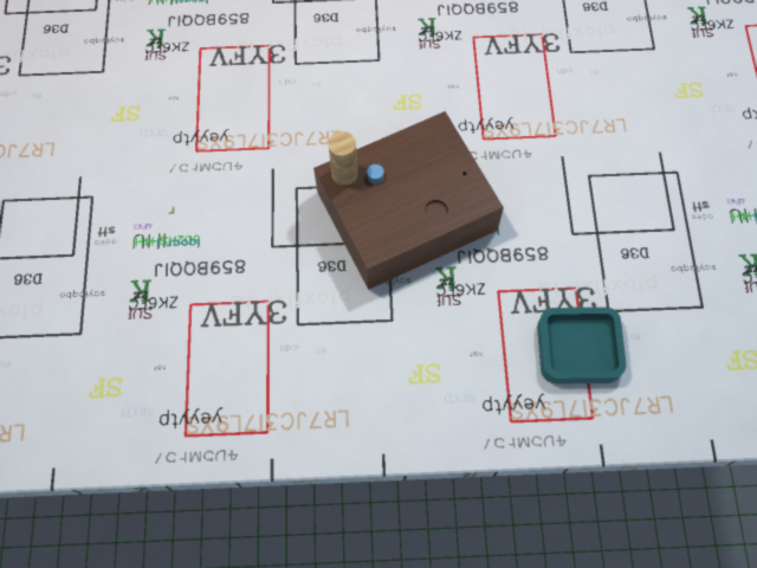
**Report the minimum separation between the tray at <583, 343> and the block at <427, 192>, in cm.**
10.8

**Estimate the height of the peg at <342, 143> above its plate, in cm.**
6.2

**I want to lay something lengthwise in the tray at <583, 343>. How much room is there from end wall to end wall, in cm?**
6.8

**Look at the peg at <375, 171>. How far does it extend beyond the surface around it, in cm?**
1.1

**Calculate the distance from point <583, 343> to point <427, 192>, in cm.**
22.4

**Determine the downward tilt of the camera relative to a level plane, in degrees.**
68

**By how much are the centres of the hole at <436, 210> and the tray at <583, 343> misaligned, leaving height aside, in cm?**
19.7

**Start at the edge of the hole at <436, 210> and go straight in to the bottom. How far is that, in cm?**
0.5

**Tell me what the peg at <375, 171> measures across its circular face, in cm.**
1.7

